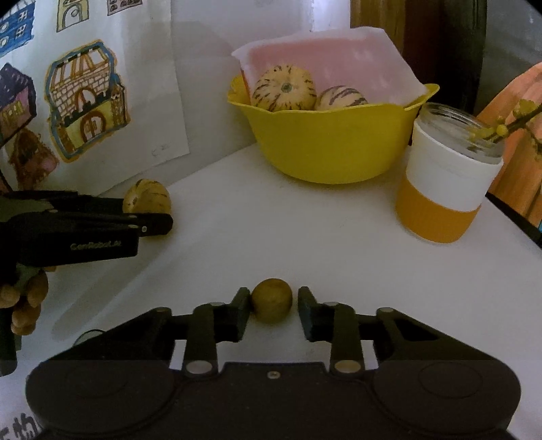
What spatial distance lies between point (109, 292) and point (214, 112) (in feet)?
0.734

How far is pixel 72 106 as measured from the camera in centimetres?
14.8

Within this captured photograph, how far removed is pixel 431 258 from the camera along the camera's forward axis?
0.606 ft

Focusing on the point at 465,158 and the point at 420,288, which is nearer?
the point at 465,158

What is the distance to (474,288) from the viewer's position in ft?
0.522

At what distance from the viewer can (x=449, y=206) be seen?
163 millimetres

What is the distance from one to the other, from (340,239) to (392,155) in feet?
0.308

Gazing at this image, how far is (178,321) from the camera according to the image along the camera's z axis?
8.6 centimetres

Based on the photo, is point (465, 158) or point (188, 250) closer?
point (465, 158)

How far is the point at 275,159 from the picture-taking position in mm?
243

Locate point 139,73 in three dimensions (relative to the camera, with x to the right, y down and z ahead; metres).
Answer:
(-0.126, -0.151, 0.182)

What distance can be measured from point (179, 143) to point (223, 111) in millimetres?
67

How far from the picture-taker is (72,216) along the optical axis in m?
0.119

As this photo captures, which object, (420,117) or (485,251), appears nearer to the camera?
(420,117)

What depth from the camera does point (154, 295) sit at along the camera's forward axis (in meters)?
0.175

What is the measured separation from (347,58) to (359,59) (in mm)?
13

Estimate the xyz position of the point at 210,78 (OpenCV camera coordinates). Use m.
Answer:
(-0.070, -0.174, 0.242)

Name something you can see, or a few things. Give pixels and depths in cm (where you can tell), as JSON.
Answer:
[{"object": "yellow bowl", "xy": [325, 115], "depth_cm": 15.9}, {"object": "orange-and-white glass jar", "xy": [444, 189]}, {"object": "small round brown fruit", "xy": [271, 299], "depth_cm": 13.3}]
